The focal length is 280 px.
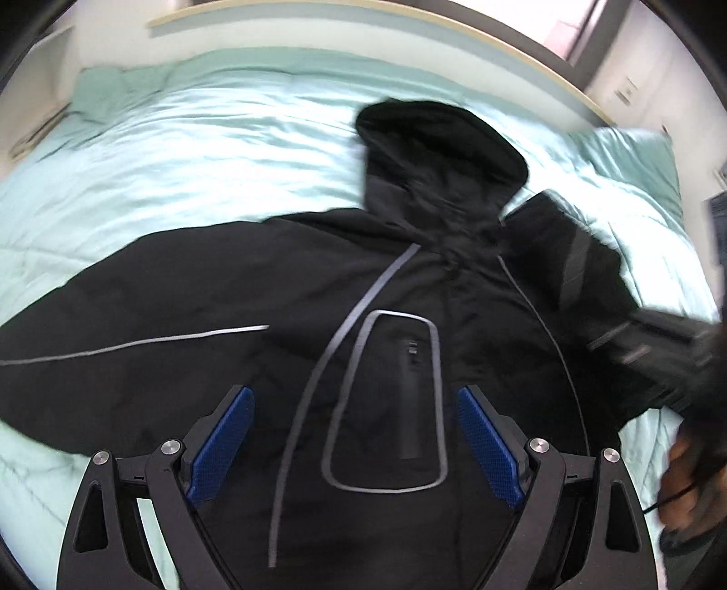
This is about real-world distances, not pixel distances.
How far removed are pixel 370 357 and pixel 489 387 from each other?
5.11 inches

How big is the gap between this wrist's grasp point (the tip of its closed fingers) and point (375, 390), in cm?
11.2

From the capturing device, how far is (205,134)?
330 mm

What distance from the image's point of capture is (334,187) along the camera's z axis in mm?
335

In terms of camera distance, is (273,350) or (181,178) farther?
(181,178)

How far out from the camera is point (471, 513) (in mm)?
195

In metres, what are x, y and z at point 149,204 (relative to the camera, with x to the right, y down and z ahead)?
(-0.270, -0.131, 0.269)

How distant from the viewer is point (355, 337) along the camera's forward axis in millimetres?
251

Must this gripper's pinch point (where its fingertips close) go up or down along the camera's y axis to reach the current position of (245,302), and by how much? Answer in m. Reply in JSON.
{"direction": "up", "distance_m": 0.039}

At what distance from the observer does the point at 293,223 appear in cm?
28.2

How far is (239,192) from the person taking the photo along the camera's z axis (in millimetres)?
303

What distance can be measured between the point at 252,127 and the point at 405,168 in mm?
251

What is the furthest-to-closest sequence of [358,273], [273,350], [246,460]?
[358,273] → [273,350] → [246,460]

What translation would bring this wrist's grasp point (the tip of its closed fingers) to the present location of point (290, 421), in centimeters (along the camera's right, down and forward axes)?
(-5.5, 5.8, 7.6)

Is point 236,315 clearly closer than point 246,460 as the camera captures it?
No

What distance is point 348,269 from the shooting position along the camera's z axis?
0.902ft

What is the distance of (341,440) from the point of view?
210 mm

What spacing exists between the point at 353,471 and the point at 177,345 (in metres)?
0.18

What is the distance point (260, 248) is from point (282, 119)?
0.882 feet

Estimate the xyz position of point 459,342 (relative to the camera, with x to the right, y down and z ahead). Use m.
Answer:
(0.103, 0.037, 0.272)

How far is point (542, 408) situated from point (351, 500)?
233 millimetres

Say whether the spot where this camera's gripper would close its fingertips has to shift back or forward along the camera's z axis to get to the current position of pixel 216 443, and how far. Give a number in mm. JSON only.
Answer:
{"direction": "back", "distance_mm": 56}

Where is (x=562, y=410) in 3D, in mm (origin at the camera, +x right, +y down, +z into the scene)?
(251, 128, 259)

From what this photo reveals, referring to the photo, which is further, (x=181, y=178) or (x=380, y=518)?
(x=181, y=178)

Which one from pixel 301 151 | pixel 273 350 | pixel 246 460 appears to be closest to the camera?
pixel 246 460

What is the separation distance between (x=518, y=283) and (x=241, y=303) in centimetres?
32.5

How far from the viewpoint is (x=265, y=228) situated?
0.27 metres
